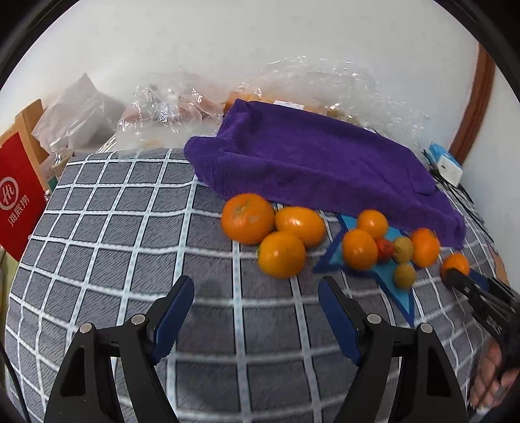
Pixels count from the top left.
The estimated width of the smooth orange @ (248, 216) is four centimetres.
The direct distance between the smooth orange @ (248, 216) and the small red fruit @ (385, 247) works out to thirteen centimetres.
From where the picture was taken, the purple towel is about twenty-five centimetres away.
